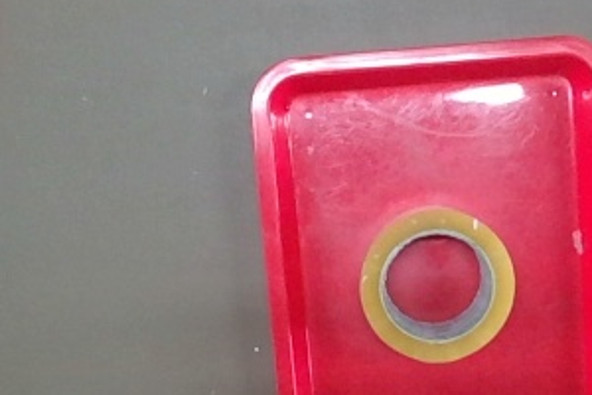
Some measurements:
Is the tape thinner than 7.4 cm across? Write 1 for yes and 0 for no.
0
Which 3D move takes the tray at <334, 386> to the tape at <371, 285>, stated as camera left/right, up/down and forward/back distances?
right: 3.0 cm / up: 8.3 cm / back: 5.7 cm
